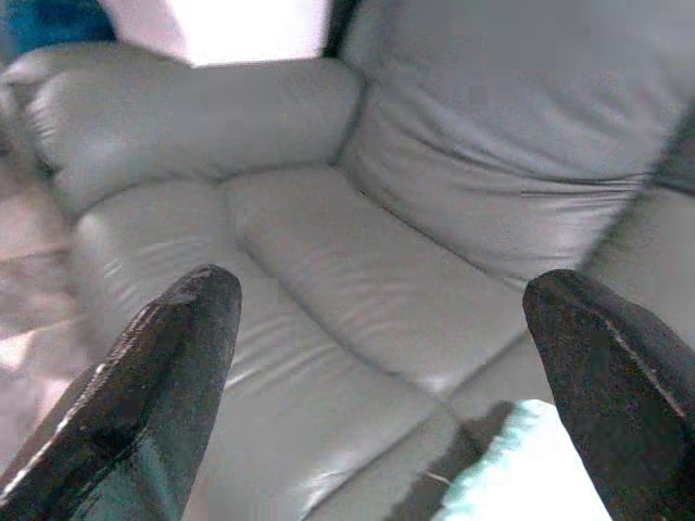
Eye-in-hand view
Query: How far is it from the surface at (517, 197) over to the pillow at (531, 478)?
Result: ~47.9 cm
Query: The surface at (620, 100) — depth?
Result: ~63.2 cm
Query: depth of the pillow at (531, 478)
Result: ~35.2 cm
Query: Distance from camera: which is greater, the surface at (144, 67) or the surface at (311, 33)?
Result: The surface at (311, 33)
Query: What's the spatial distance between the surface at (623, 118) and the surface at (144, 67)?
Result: ~79.2 cm
